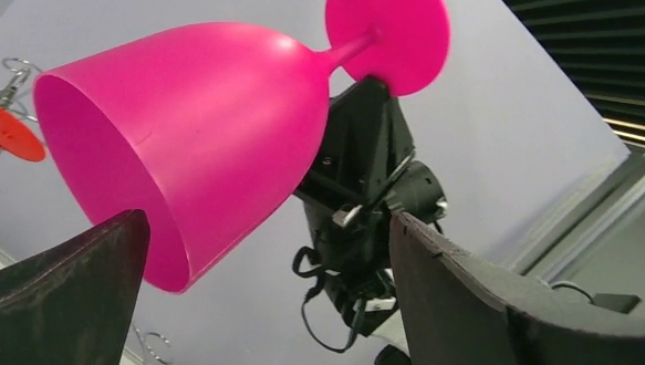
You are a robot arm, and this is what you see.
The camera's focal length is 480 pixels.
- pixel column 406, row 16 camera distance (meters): 0.25
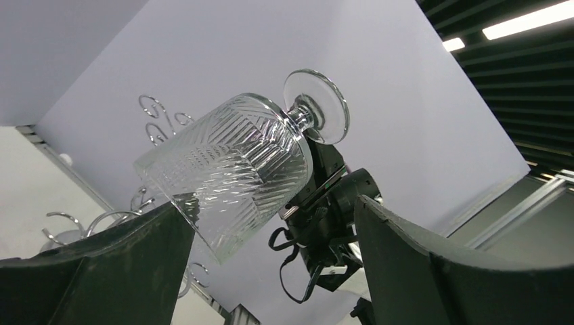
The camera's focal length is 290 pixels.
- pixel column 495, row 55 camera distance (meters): 2.36
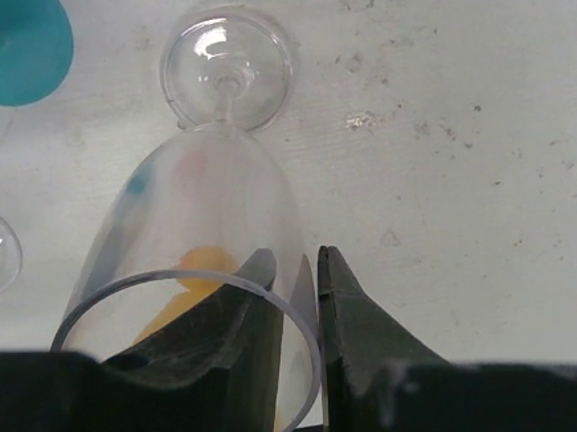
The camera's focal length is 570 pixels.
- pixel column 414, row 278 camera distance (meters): 0.37
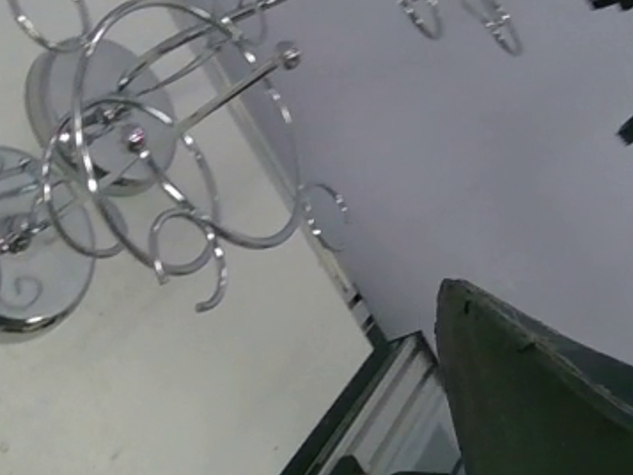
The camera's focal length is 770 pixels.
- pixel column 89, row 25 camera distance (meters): 0.68
